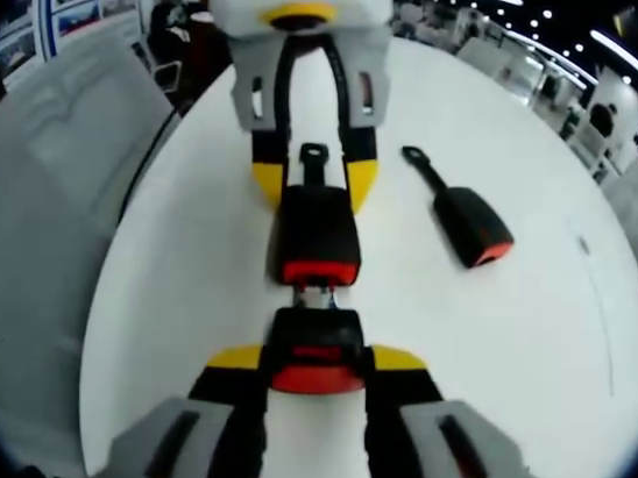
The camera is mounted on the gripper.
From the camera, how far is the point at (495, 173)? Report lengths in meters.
It's about 0.266 m away.
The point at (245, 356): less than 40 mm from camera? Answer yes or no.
No.
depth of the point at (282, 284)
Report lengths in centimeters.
15.4 cm from the camera.
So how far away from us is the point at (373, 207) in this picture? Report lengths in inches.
The point at (373, 207) sits about 8.0 in away.
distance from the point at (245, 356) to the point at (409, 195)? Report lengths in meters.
0.191 m
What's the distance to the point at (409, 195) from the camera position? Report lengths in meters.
The depth is 0.216 m.
